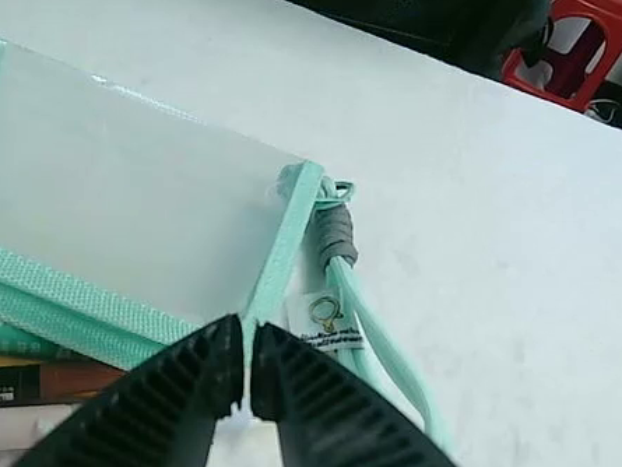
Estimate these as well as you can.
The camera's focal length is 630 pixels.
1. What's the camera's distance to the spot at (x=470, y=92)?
about 39.7 centimeters
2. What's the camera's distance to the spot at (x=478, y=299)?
about 28.3 centimeters
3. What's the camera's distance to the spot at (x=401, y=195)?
about 31.2 centimeters
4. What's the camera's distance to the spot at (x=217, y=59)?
about 33.7 centimeters
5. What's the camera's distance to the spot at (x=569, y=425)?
about 25.4 centimeters
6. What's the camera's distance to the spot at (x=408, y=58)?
about 40.2 centimeters
